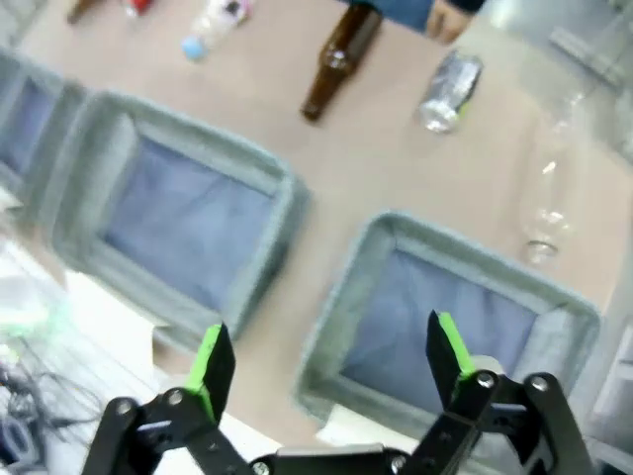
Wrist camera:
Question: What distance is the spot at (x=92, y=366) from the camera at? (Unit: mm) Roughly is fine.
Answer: 578

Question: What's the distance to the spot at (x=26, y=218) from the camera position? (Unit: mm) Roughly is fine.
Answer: 422

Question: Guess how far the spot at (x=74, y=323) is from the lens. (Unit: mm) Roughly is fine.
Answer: 592

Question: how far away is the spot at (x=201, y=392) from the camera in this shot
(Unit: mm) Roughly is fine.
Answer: 101

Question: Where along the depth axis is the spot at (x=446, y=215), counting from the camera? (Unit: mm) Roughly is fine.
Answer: 427

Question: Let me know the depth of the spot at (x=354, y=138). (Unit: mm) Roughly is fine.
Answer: 448

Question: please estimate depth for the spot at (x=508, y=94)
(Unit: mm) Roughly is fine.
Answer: 445

